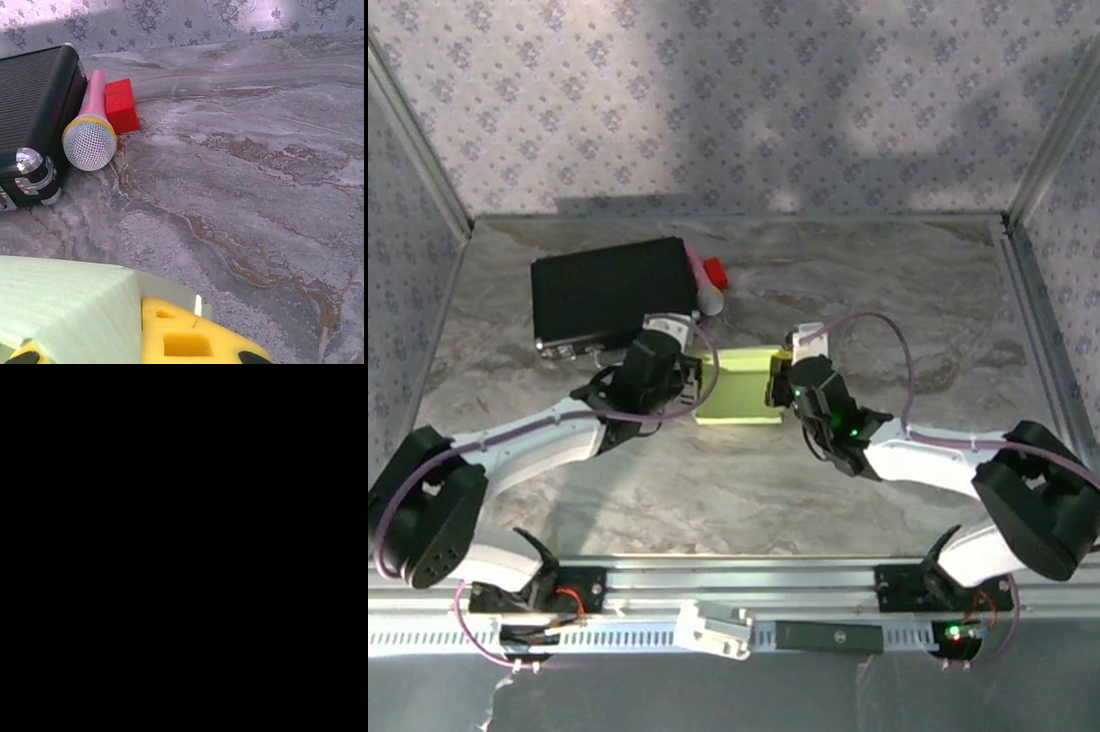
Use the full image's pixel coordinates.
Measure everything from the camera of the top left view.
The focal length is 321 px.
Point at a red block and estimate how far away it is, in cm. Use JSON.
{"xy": [121, 105], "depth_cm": 33.1}
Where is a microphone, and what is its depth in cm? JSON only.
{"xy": [88, 139], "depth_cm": 28.4}
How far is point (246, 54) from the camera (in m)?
0.40
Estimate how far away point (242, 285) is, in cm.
21.6
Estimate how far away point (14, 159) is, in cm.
25.6
